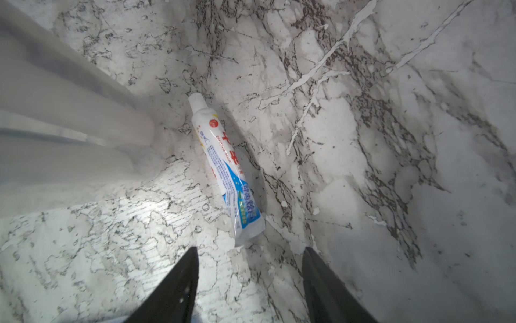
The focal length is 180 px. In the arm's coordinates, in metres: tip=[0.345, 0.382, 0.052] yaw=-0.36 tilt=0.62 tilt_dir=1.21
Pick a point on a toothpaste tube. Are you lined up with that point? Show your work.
Toothpaste tube: at (248, 221)
Spot straight below the gripper: (252, 239)
Error right in the image ≈ -0.003 m
Error up in the image ≈ 0.015 m
Image right, in the arm's axes = (cos(yaw), sin(yaw)) = (cos(-0.36), sin(-0.36)) = (0.936, -0.352)
Image up, in the arm's axes = (-sin(yaw), cos(yaw)) = (0.352, 0.936)
Move = error right × image right + error up × image up = -0.003 × (0.936, -0.352) + 0.015 × (0.352, 0.936) = (0.002, 0.015) m
Goal = tip + move = (0.345, 0.382) + (0.002, 0.015) = (0.347, 0.397) m
Distance to move = √(0.002² + 0.015²) = 0.015 m
Lined up (within 0.02 m)? 0.015 < 0.02, so yes
